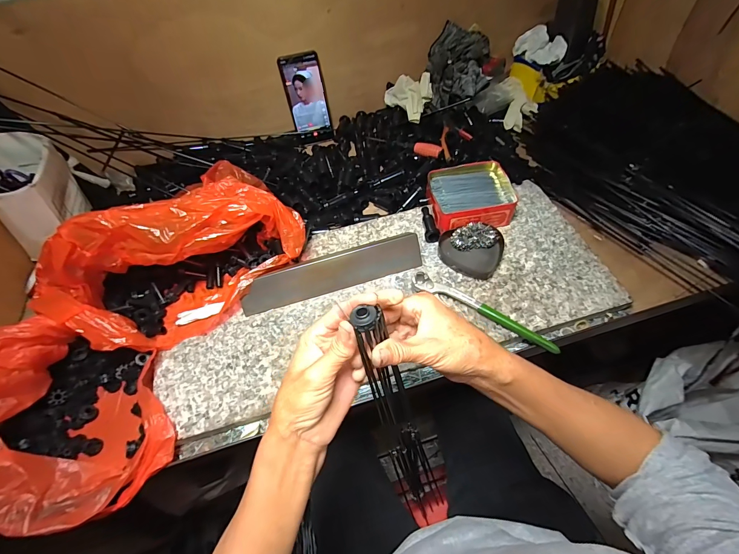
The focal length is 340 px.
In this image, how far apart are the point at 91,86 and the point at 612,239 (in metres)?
0.884

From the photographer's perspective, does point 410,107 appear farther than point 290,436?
Yes

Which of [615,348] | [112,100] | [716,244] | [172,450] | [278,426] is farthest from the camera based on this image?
[615,348]

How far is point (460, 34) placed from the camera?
25.60 inches

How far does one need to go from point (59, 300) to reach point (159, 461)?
0.762 ft

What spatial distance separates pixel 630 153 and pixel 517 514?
1.946 feet

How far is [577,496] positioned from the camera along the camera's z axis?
18.00 inches

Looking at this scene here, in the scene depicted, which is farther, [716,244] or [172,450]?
[716,244]

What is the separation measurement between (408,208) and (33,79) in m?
0.628

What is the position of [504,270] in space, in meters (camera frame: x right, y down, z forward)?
(0.197, -0.010, 0.496)

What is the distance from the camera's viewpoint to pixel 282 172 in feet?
1.917

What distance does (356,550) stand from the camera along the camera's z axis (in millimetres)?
507

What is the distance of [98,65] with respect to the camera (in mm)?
558

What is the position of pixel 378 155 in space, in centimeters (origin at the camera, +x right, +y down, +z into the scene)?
(1.8, -23.3, 65.2)

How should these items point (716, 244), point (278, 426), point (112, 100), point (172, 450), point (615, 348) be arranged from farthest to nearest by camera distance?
point (615, 348), point (112, 100), point (716, 244), point (172, 450), point (278, 426)

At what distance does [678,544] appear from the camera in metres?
0.235

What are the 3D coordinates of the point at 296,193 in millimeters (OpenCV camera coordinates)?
(-127, -145, 589)

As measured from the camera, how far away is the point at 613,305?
1.490 feet

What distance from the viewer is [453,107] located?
0.687 m

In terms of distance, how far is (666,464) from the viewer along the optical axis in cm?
27.7

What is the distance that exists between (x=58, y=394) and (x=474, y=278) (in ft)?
1.892

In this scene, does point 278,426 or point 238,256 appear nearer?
point 278,426

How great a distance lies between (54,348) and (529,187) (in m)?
0.719
